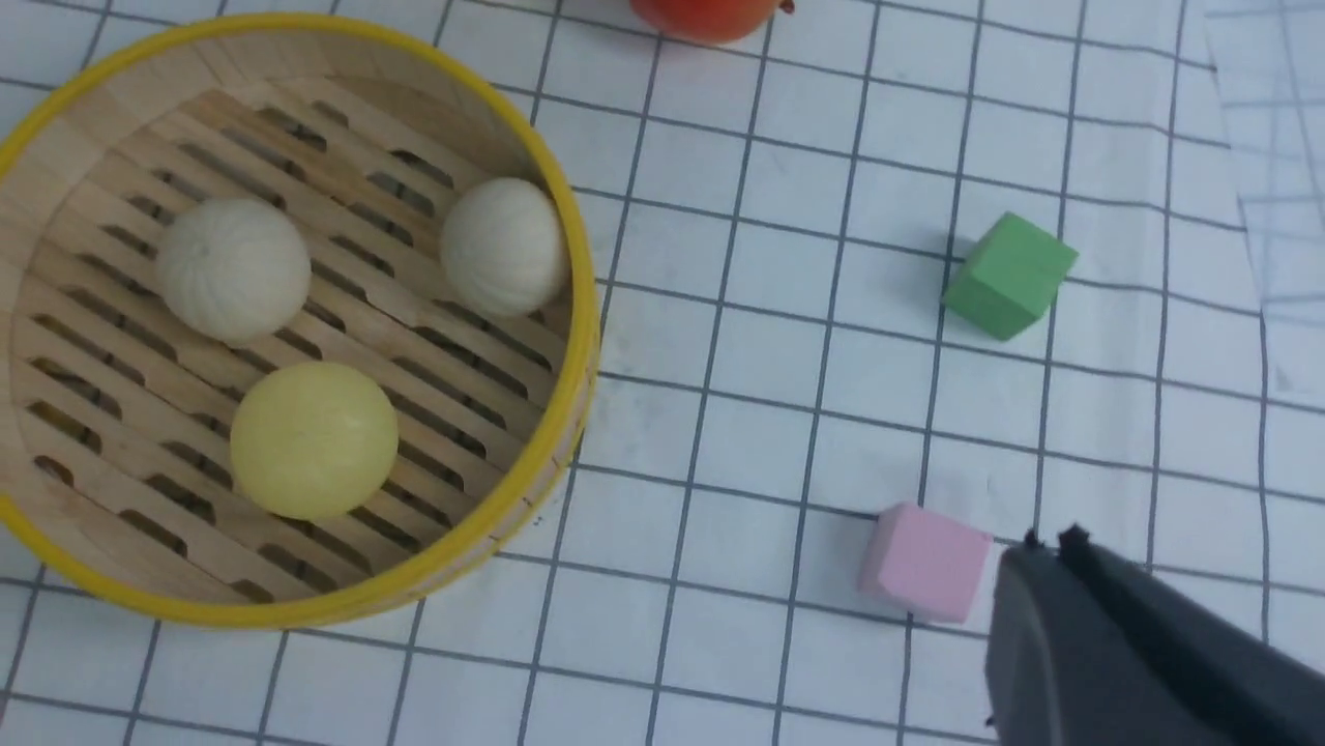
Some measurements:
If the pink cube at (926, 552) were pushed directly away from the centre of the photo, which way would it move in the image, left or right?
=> right
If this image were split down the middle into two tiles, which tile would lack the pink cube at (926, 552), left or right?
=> left
